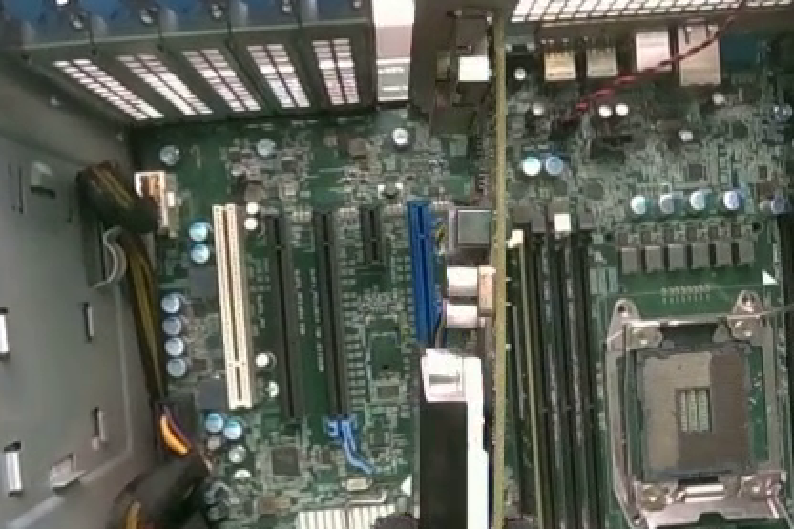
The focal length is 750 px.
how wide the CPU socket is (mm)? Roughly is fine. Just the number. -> 78
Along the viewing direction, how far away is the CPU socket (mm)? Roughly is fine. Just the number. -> 334
